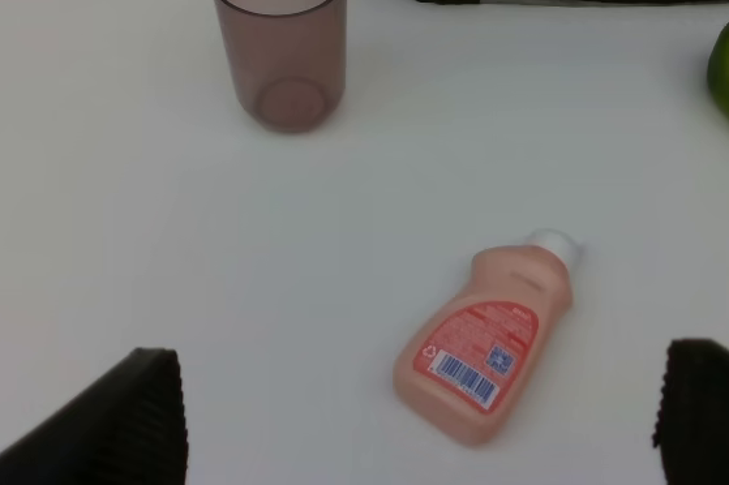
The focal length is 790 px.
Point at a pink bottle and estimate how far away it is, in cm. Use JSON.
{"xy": [466, 367], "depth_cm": 35.5}
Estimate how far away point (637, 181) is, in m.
0.46
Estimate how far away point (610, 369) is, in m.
0.39
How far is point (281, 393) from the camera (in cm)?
37.6
